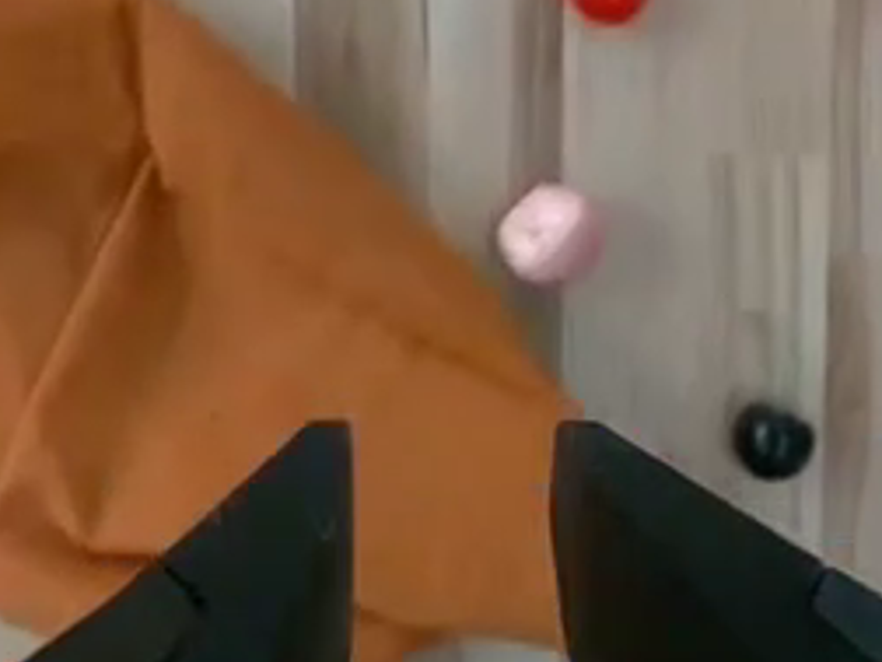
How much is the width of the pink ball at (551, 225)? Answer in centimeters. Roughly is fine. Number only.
3
